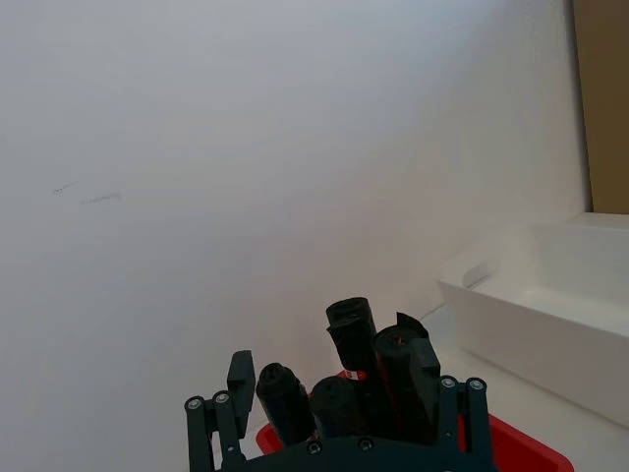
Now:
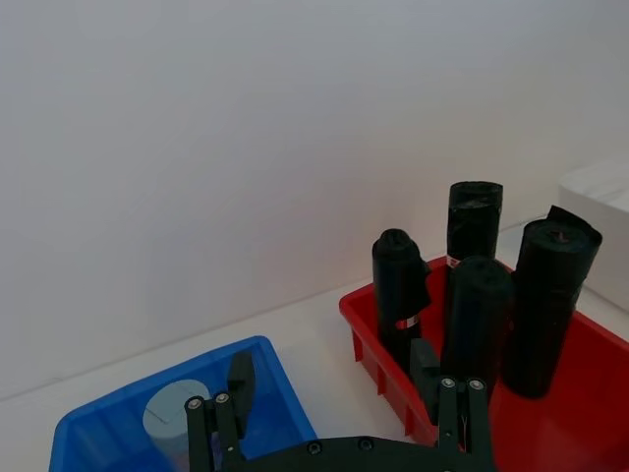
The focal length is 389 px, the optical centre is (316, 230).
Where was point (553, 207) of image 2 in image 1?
[399, 314]
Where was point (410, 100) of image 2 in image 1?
[291, 238]
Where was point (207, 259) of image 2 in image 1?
[135, 422]
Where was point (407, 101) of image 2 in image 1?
[288, 240]
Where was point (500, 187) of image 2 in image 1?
[365, 300]
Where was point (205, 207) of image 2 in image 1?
[125, 375]
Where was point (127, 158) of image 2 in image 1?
[42, 351]
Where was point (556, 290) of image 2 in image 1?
[409, 387]
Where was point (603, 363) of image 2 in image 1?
hidden
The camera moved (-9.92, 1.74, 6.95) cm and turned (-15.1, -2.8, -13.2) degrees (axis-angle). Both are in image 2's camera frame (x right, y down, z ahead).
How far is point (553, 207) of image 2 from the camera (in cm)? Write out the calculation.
Same point in image 1: (399, 314)
Lens distortion: small
Without the rotation = (399, 314) rotated by (15.1, 2.8, 13.2) degrees = (407, 230)
Parallax in x = 407 − 553 = -146 px
Pixels from centre = 407 − 316 = 91 px
Depth = (focal length × move right − pixels from centre × move ahead) ÷ parallax = (389 × (-9.92) − 91 × 6.95) ÷ (-146) = (-3858.88 − 632.45) ÷ (-146) = -4491.33 ÷ (-146) = 30.8 cm
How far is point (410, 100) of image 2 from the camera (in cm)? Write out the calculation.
Same point in image 1: (291, 238)
Lens distortion: small
Without the rotation = (291, 238) rotated by (15.1, 2.8, 13.2) degrees = (320, 131)
Parallax in x = 320 − 410 = -90 px
Pixels from centre = 320 − 316 = 4 px
Depth = (focal length × move right − pixels from centre × move ahead) ÷ parallax = (389 × (-9.92) − 4 × 6.95) ÷ (-90) = (-3858.88 − 27.8) ÷ (-90) = -3886.68 ÷ (-90) = 43.2 cm
